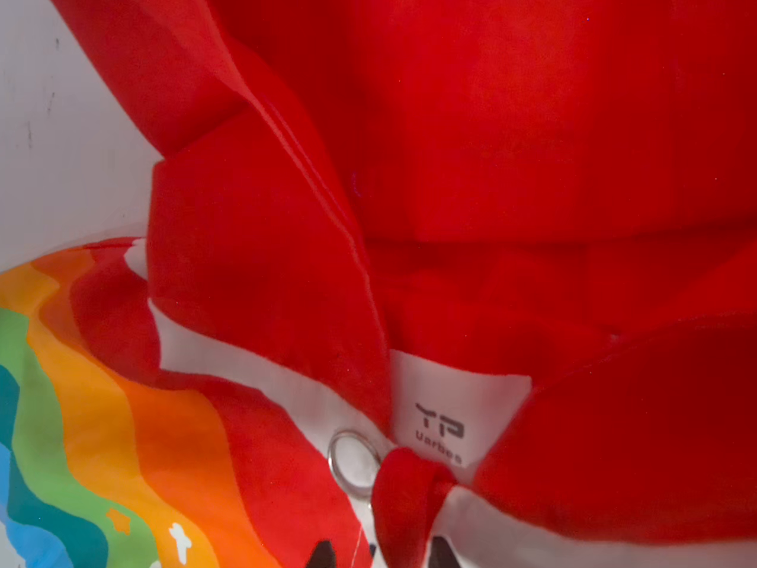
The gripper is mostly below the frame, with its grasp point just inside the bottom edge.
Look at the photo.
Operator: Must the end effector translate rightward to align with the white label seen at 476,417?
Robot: Yes
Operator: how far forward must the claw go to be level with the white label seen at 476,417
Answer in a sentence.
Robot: The approach-axis offset between the TCP and the white label seen at 476,417 is 30 millimeters.
